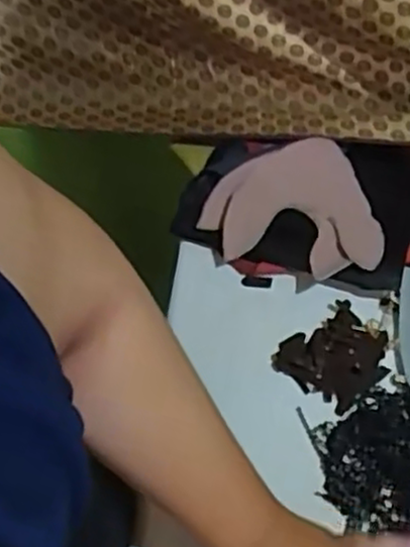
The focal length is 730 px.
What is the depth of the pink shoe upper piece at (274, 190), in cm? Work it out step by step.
Opposite edges: (196, 224), (380, 224)
Physical size: about 19.4 cm
Apparent size = 380 - 196 = 184 px
Distance = focal length * physical size / apparent size = 730 * 19.4 / 184 = 77.0 cm
